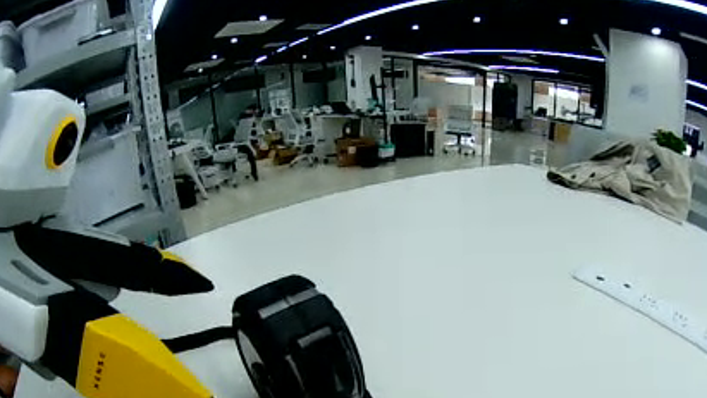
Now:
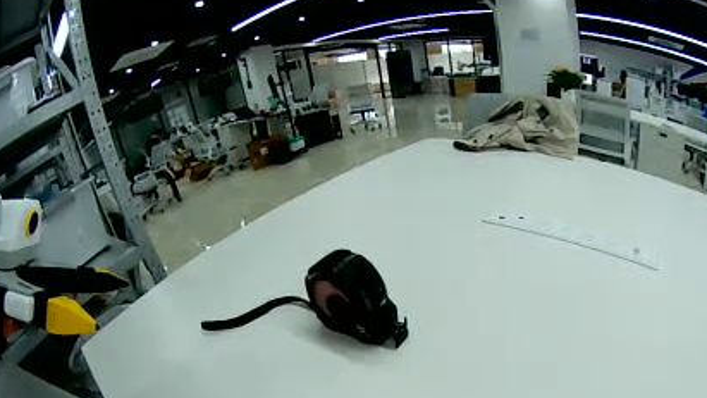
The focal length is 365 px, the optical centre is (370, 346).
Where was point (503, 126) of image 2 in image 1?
[607, 168]
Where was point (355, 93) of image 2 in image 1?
[455, 116]
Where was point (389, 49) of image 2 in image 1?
[497, 79]
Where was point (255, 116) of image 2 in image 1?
[350, 113]
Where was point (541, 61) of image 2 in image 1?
[644, 121]
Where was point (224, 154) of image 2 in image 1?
[312, 144]
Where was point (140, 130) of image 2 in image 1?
[236, 102]
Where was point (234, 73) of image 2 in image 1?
[340, 68]
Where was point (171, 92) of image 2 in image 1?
[274, 72]
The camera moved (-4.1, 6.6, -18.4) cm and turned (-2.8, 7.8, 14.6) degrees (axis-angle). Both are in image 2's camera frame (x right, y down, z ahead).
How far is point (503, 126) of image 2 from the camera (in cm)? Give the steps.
Same point in image 1: (607, 168)
Lens distortion: too large to triangulate
Estimated depth ≈ 97.9 cm
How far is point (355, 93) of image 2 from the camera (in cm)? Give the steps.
Same point in image 1: (455, 116)
Lens distortion: too large to triangulate
Estimated depth ≈ 487.8 cm
